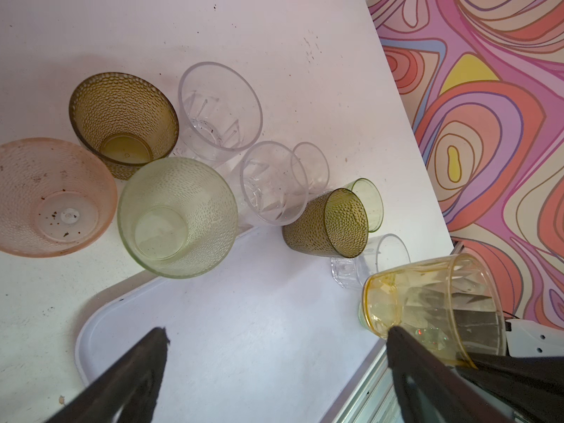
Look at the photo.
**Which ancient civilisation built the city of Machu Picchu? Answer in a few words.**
The Inca civilisation

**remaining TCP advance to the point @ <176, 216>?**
Something like 0.173 meters.

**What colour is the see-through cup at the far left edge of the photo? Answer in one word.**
Pink

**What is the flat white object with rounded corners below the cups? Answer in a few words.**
A white tray

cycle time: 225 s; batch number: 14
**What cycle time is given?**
The cycle time given is 225 s.

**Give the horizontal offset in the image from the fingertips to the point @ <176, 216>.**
It's 0.109 meters to the left.

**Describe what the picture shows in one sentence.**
A gripper holds a yellow tinted cup over a white surface where several clear, green, brown and pink cups sit near a white tray, with a swirly patterned surface at the side.

